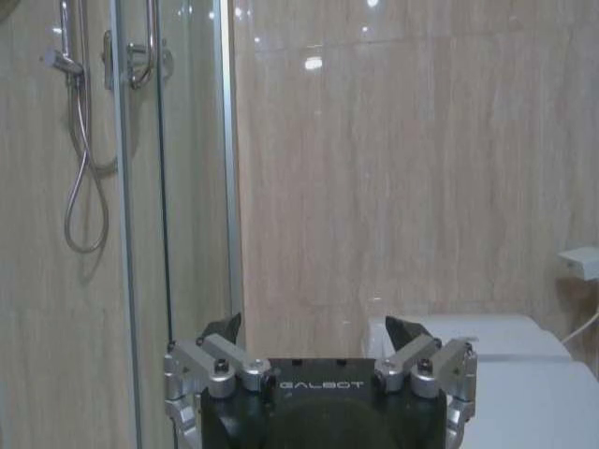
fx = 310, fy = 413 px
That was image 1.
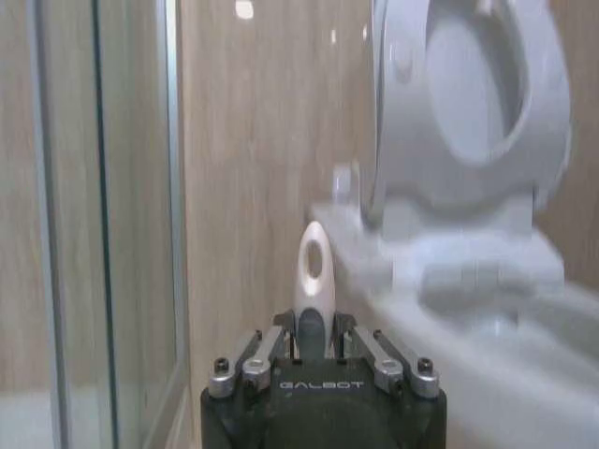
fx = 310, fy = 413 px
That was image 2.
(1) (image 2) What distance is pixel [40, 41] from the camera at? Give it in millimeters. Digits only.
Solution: 392
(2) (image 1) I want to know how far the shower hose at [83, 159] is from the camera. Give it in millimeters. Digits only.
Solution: 993
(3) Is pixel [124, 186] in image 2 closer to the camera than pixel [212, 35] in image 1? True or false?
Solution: true
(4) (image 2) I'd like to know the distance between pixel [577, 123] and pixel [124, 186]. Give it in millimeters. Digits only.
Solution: 1139
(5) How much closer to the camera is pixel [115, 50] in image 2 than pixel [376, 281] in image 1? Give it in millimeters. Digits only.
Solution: 442
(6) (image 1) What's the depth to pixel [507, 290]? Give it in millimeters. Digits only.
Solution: 910
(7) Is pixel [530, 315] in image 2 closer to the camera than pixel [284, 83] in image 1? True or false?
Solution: true
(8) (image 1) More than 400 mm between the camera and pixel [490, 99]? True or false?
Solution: true
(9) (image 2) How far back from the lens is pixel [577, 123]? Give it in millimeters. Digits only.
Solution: 840
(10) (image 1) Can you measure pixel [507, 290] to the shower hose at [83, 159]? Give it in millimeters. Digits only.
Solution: 1378
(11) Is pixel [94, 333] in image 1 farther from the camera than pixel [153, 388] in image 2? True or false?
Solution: true
